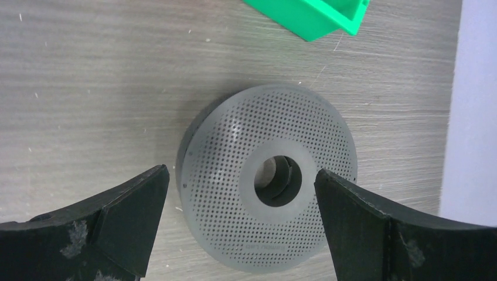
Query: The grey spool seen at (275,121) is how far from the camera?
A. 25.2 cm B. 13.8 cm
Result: A
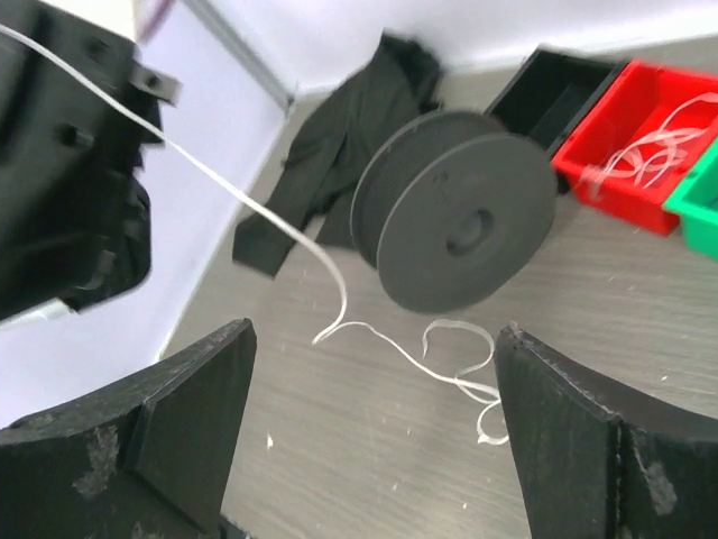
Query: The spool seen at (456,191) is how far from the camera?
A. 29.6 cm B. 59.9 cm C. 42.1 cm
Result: C
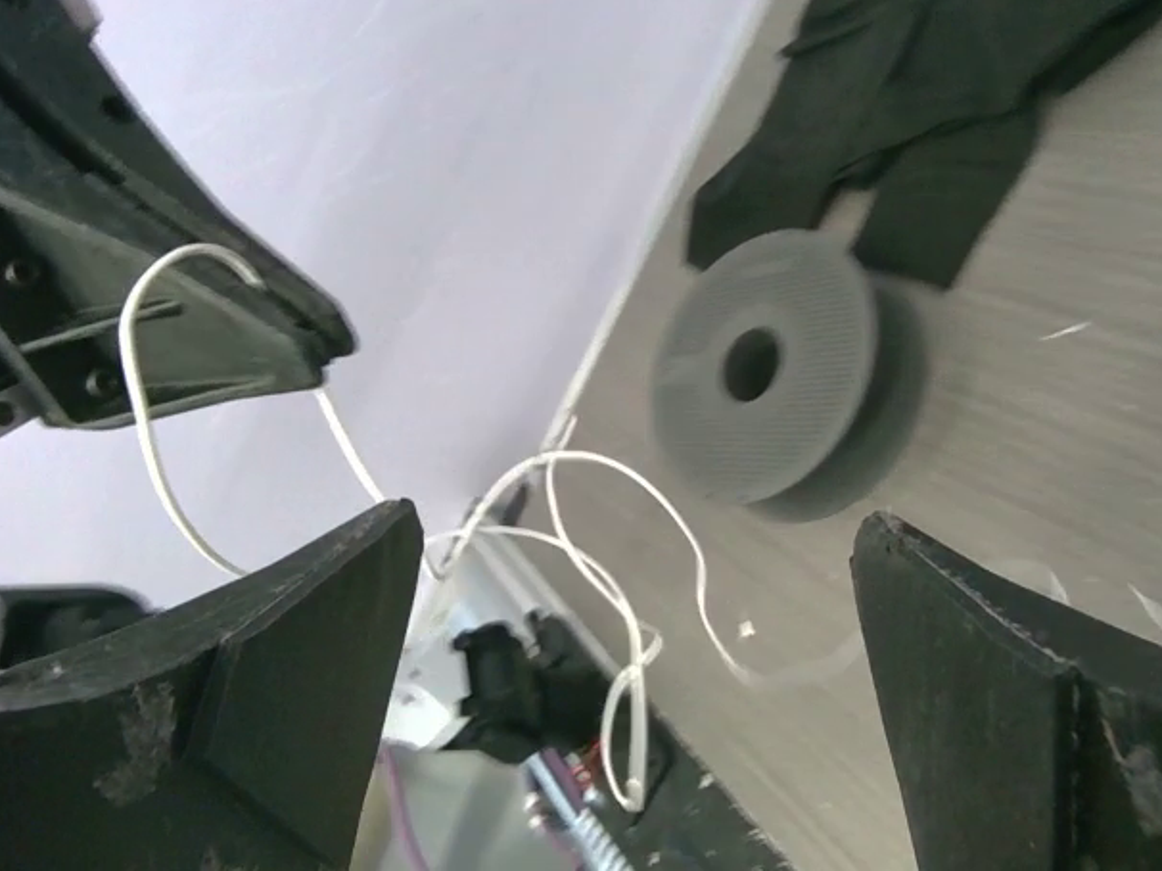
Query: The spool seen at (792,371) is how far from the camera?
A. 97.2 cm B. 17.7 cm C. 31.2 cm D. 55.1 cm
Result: D
